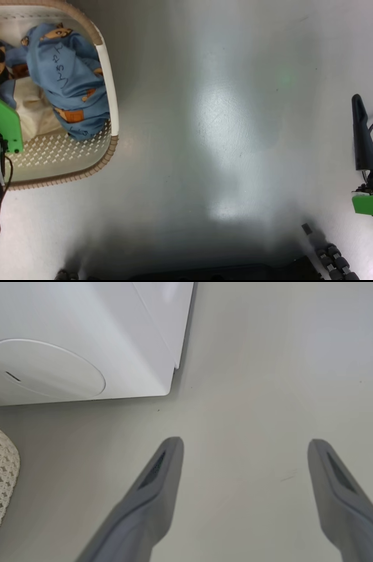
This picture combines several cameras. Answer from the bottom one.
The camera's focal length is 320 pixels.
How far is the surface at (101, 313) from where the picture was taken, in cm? 24.3 cm
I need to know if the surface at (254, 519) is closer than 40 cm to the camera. yes
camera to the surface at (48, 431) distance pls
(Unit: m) 0.411 m
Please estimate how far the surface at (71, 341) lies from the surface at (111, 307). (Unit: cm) 5.8 cm
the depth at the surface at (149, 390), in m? 0.340 m
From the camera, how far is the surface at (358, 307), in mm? 340 mm
